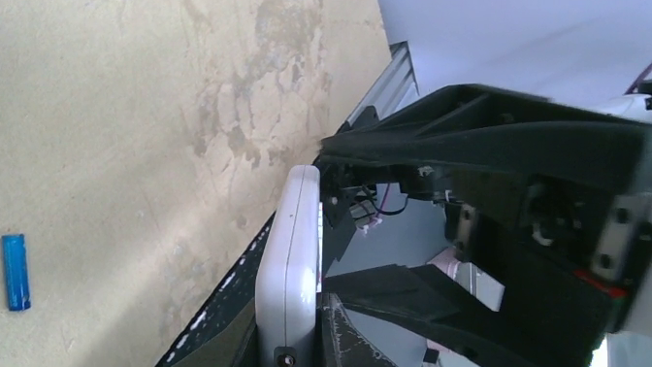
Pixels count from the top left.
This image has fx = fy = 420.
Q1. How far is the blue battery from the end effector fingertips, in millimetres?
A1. 179

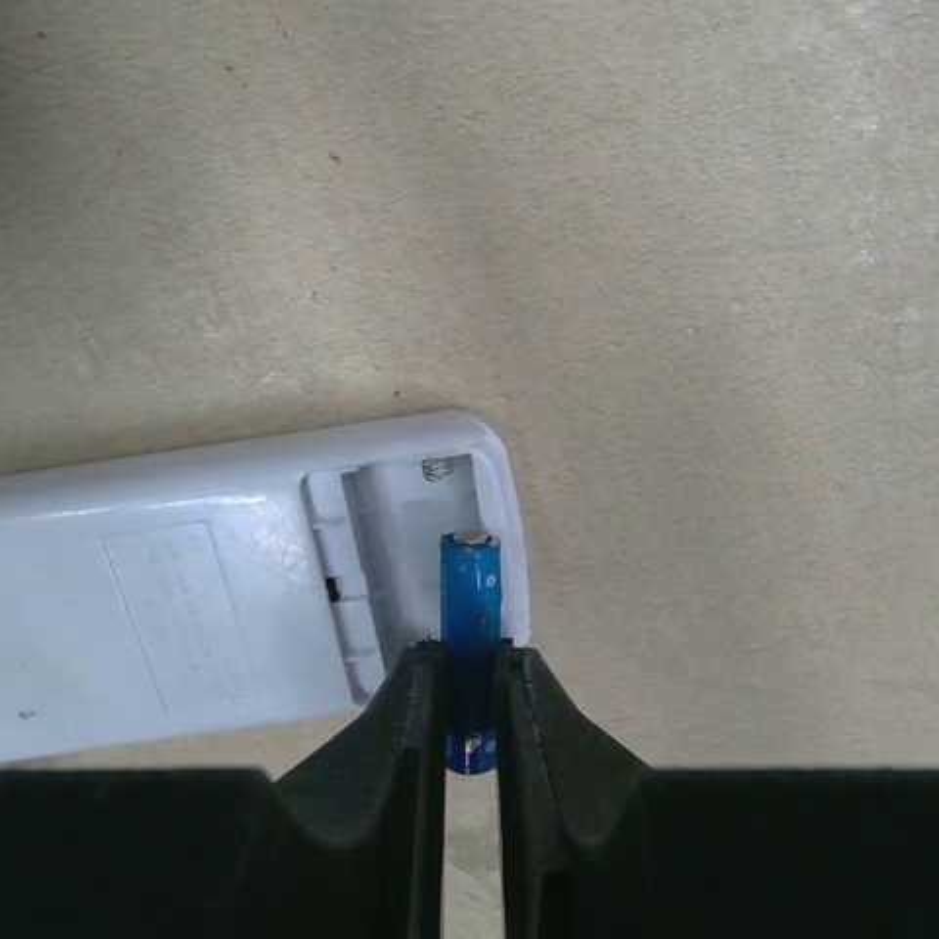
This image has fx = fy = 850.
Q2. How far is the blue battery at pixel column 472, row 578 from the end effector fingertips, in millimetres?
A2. 13

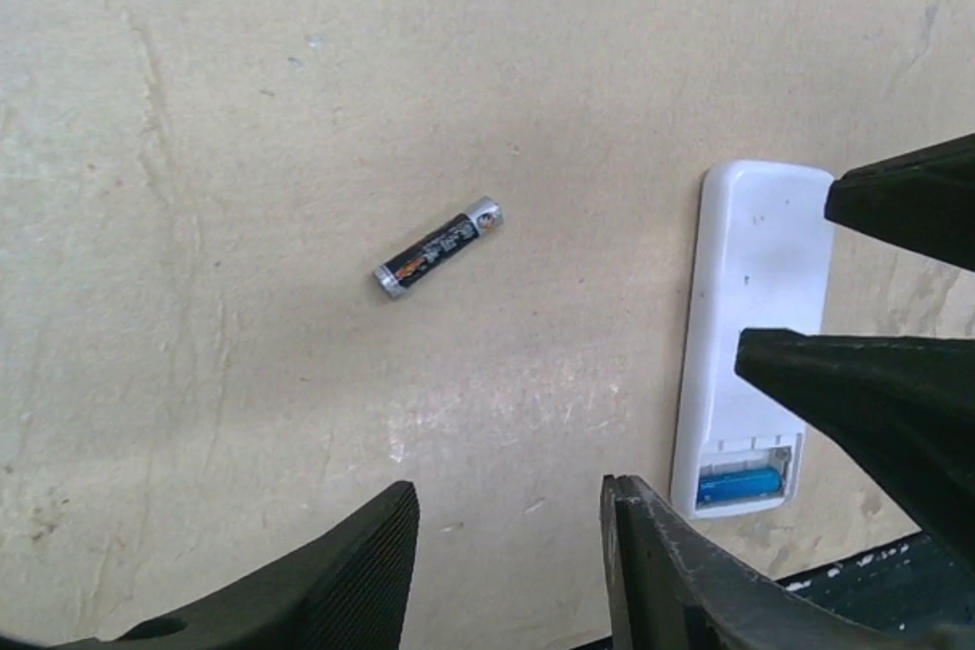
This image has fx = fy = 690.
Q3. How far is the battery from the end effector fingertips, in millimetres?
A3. 92

